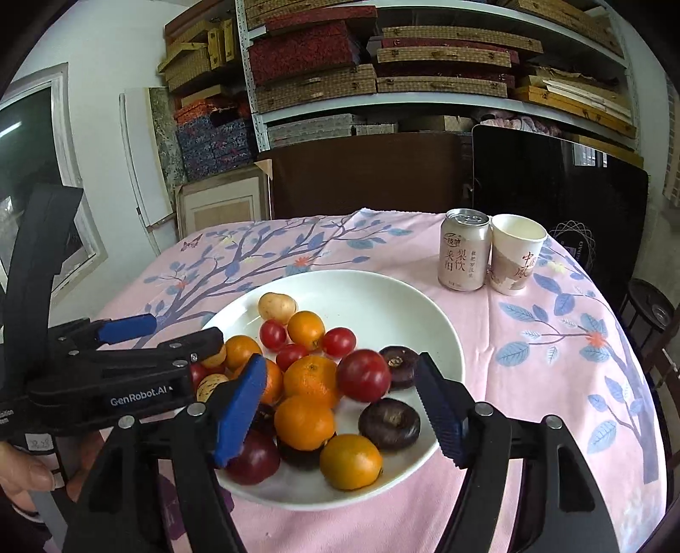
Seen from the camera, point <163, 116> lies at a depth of 0.992 m.
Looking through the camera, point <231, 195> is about 1.129 m away.
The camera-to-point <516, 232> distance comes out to 0.264 m.
